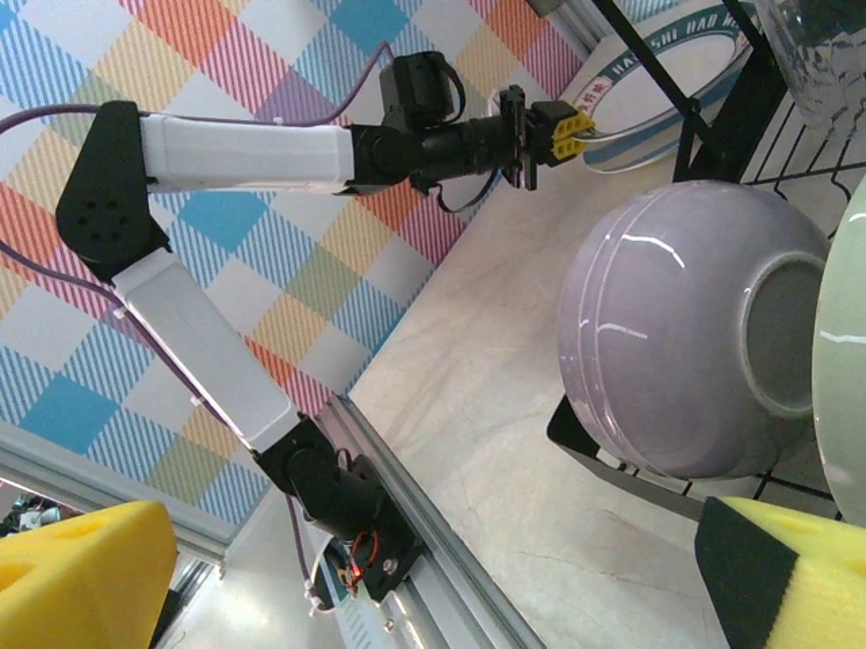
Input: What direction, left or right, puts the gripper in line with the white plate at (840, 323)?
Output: right
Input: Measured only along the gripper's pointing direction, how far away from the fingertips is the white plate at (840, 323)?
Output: 2.7 in
